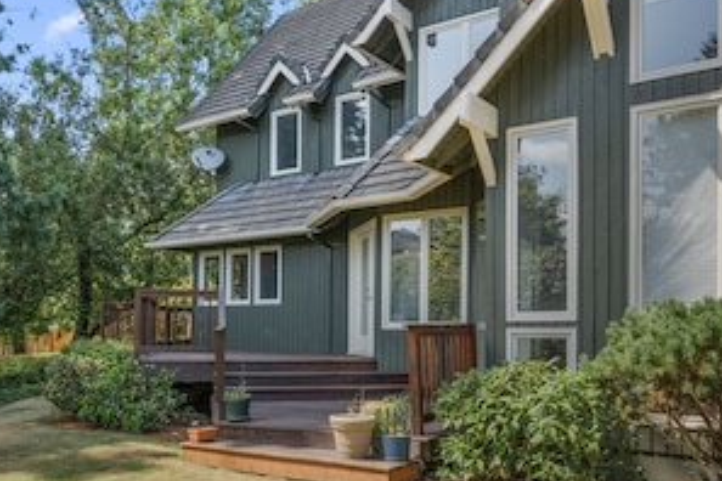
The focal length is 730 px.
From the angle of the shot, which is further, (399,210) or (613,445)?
(399,210)

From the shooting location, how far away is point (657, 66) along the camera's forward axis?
7931 mm

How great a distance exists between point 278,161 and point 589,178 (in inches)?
370

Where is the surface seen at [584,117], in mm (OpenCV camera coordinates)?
(2205, -1204, 8198)

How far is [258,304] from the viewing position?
15.2 m

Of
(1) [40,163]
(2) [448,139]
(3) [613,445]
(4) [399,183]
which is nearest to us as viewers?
(3) [613,445]

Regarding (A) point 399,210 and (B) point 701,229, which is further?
(A) point 399,210

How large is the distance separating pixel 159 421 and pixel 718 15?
8.13 m

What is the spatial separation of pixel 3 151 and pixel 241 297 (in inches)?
223

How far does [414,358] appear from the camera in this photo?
769 centimetres

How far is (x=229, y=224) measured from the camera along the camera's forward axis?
1535 centimetres

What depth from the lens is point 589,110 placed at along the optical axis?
8181 mm

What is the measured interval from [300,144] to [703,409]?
435 inches

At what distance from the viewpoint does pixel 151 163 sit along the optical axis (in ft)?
76.0

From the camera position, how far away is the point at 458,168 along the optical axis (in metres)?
10.4

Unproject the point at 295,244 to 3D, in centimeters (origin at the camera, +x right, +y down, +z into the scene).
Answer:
(-136, 10, 1456)

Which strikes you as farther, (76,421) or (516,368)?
(76,421)

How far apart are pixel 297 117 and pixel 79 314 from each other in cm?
1083

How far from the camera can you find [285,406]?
10.4 metres

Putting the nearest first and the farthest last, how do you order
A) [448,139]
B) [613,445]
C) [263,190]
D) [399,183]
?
[613,445], [448,139], [399,183], [263,190]

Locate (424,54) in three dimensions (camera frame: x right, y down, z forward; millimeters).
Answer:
(876, -2820, 12075)

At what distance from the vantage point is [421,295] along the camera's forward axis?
450 inches

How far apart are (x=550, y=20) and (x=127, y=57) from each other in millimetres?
19370
